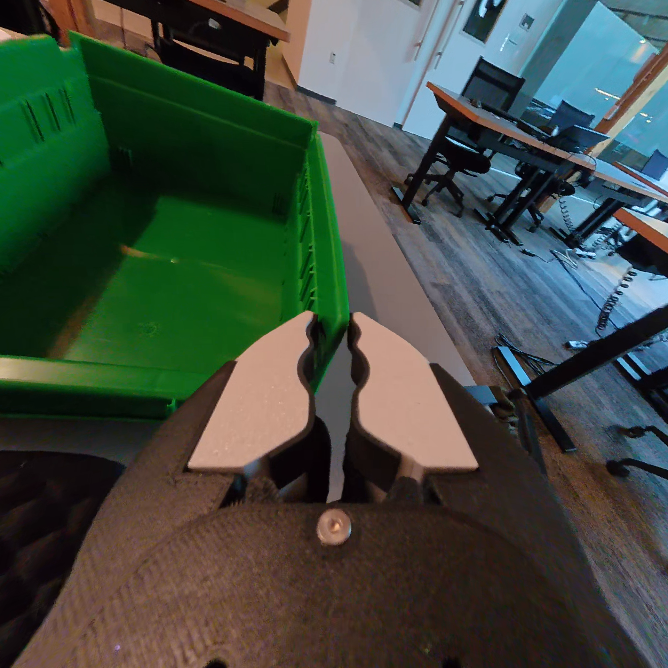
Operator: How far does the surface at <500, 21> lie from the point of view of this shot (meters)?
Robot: About 3.66m from the camera.
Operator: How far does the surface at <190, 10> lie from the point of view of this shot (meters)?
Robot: About 1.20m from the camera.
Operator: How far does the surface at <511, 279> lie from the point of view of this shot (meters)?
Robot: About 2.18m from the camera.
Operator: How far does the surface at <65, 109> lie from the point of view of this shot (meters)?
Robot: About 0.22m from the camera.
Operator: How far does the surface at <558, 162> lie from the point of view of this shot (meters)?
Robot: About 2.09m from the camera.
